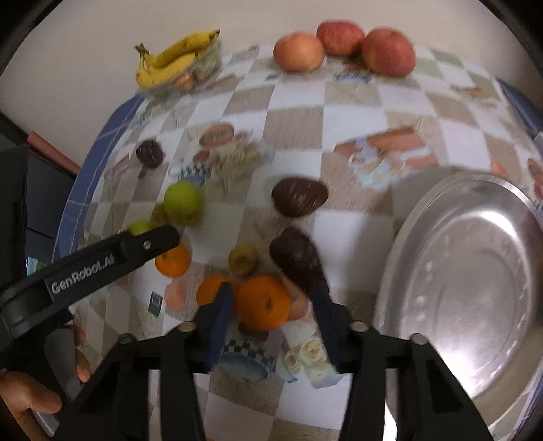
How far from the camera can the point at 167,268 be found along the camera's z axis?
0.570ft

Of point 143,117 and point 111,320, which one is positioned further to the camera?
point 143,117

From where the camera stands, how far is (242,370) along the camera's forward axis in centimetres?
14.3

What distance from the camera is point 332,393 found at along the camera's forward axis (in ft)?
0.38

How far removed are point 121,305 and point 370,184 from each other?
31.9 centimetres

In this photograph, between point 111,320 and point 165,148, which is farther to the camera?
point 165,148

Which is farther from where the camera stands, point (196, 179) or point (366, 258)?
point (196, 179)

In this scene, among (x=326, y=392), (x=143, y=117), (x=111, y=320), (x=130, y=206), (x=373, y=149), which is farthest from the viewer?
(x=143, y=117)

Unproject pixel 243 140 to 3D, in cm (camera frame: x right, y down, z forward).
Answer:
(-3.2, -9.3, 22.9)

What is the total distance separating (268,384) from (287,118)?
0.26 m

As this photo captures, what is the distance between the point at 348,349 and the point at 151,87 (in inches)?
19.25

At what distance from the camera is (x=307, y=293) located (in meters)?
0.14

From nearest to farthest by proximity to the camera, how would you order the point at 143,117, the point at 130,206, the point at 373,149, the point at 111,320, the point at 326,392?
the point at 326,392
the point at 373,149
the point at 111,320
the point at 130,206
the point at 143,117

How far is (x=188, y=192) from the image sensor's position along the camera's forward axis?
18.9 cm

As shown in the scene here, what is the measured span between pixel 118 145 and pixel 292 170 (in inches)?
16.83

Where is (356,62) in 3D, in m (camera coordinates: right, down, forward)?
(0.131, -0.248, 0.238)

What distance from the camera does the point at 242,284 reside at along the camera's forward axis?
0.14 metres

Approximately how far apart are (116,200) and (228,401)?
1.101 feet

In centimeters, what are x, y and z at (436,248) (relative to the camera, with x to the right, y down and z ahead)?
(13.3, 2.0, 13.0)

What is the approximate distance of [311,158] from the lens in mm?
194

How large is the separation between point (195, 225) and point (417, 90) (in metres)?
0.32

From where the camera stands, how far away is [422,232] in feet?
0.41

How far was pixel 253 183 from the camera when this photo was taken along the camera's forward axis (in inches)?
8.09
